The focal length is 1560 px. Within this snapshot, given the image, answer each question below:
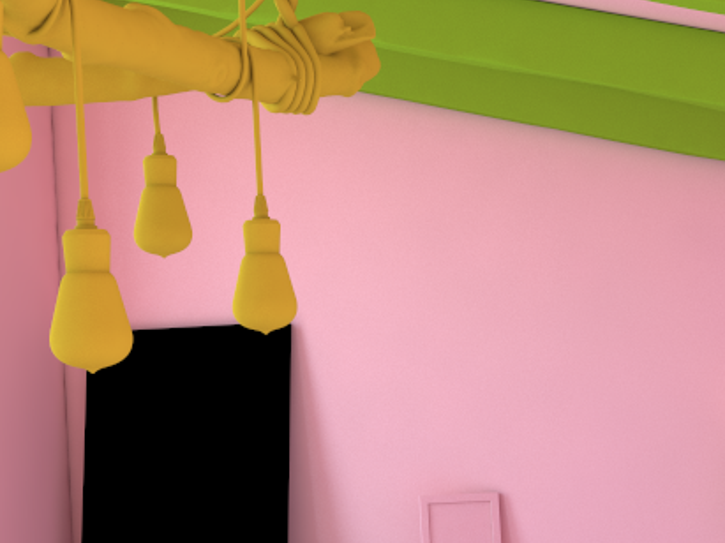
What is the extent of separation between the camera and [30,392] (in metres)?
8.27

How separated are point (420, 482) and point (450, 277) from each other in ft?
3.53

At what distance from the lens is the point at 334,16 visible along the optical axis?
2724 mm

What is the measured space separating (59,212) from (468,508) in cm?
280

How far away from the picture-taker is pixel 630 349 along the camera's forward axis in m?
7.87

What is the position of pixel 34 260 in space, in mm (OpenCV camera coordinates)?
(-1749, -55, 8429)

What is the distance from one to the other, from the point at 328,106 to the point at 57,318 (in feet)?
21.3

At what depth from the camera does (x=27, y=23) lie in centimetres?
196

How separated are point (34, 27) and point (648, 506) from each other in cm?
630

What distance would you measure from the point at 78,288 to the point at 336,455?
252 inches

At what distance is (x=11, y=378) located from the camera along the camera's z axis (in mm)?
8079

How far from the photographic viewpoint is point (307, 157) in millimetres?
8372

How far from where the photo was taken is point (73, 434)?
864 centimetres

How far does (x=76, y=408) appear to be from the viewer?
8644 millimetres

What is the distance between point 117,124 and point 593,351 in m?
2.87

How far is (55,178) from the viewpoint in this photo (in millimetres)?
8747

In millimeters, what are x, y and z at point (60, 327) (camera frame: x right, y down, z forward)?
(-367, 69, 1916)

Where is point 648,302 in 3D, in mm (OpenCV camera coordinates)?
(1436, 157, 7868)
